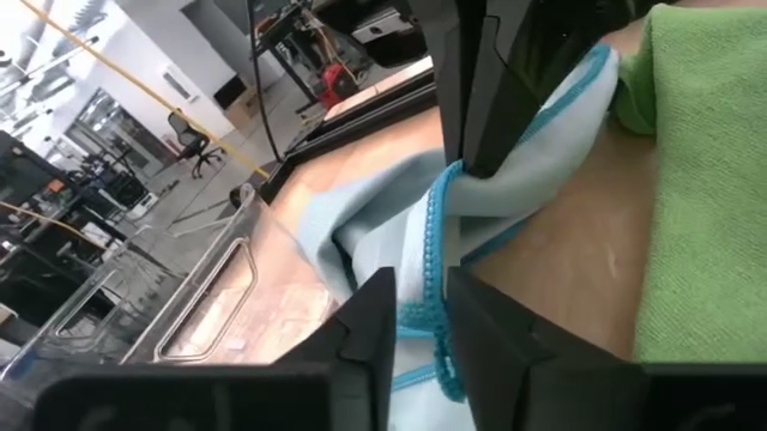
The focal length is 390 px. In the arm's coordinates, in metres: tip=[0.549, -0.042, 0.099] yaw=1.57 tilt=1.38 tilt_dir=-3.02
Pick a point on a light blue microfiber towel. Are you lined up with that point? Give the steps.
Light blue microfiber towel: pixel (420, 219)
Spot straight below the gripper: (425, 290)
Gap right in the picture ≈ 0.004 m
Gap up in the picture ≈ 0.024 m
Picture right, in the arm's axes = (cos(yaw), sin(yaw)) = (cos(1.57), sin(1.57)) = (0.001, 1.000)
Picture up, in the arm's axes = (-sin(yaw), cos(yaw)) = (-1.000, 0.001)
Move = gap right × picture right + gap up × picture up = 0.004 × (0.001, 1.000) + 0.024 × (-1.000, 0.001) = (-0.024, 0.004) m
Target = tip + move = (0.549, -0.042) + (-0.024, 0.004) = (0.525, -0.038) m
Length of the move = √((-0.024)² + 0.004²) = 0.024 m
Lined up (within 0.02 m)? 0.024 ≥ 0.02, so no
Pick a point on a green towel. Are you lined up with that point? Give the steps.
Green towel: pixel (690, 97)
Spot straight below the gripper: (425, 290)
Gap right in the picture ≈ 0.126 m
Gap up in the picture ≈ 0.101 m
Picture right, in the arm's axes = (cos(yaw), sin(yaw)) = (cos(1.57), sin(1.57)) = (0.001, 1.000)
Picture up, in the arm's axes = (-sin(yaw), cos(yaw)) = (-1.000, 0.001)
Move = gap right × picture right + gap up × picture up = 0.126 × (0.001, 1.000) + 0.101 × (-1.000, 0.001) = (-0.101, 0.126) m
Target = tip + move = (0.549, -0.042) + (-0.101, 0.126) = (0.448, 0.084) m
Length of the move = √((-0.101)² + 0.126²) = 0.161 m
Lined up (within 0.02 m)? 0.161 ≥ 0.02, so no
